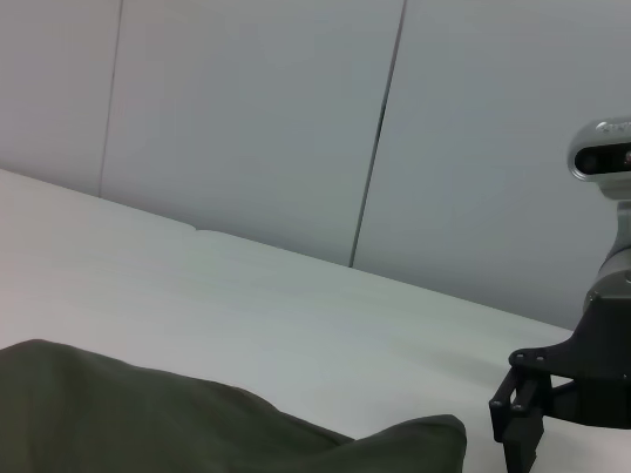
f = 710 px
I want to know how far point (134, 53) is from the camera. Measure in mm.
Approximately 950 millimeters.

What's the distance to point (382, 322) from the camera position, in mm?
Approximately 698 millimeters.

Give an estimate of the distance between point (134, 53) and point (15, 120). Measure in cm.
Approximately 21.6 centimeters.

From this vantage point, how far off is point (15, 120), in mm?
Approximately 1025 millimeters.

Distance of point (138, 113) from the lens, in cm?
Approximately 96.3 centimeters.

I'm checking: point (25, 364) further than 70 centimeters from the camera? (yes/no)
No.

